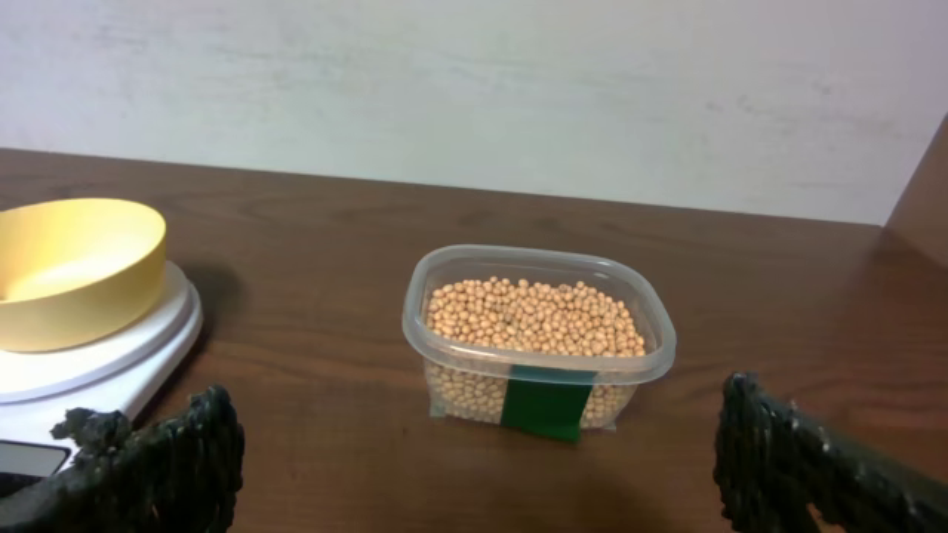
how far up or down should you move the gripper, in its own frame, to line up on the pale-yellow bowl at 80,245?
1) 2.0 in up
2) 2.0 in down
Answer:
2
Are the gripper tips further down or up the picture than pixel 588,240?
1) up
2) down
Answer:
2
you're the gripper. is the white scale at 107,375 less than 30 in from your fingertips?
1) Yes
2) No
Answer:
1
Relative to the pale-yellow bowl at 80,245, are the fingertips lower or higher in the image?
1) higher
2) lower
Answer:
2
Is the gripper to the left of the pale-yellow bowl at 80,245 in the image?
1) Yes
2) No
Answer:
2
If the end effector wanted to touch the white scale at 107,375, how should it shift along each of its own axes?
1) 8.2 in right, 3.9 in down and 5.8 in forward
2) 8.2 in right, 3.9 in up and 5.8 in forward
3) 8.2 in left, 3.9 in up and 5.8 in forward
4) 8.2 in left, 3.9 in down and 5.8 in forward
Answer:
4
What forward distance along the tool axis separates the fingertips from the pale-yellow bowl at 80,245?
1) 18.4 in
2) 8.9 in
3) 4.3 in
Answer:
2
